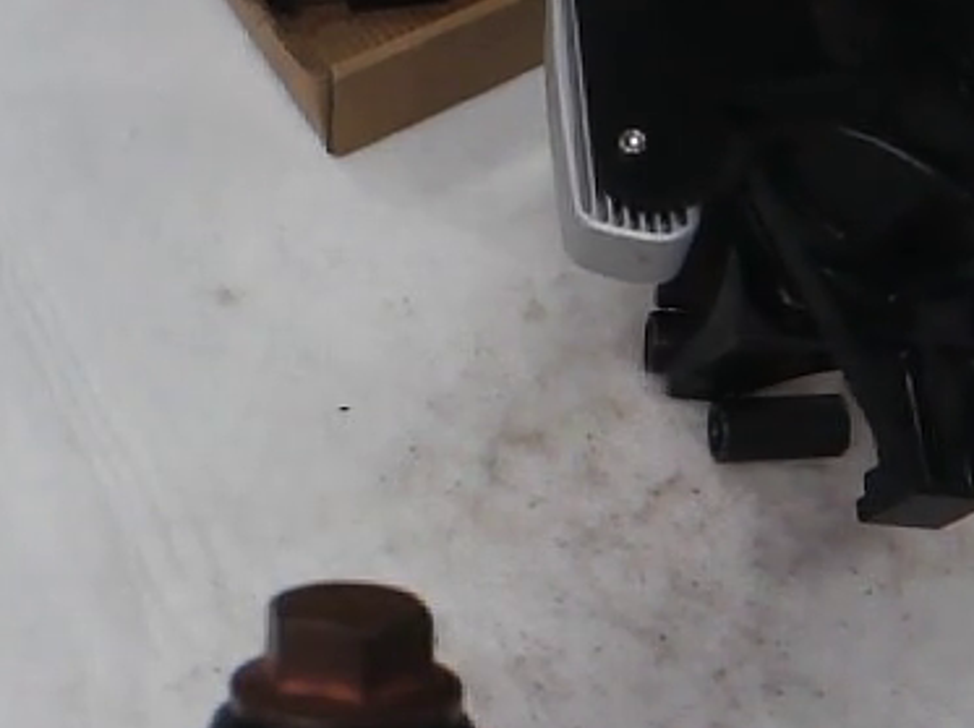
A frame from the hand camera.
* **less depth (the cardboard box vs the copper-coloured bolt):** The copper-coloured bolt.
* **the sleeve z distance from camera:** 14 inches.
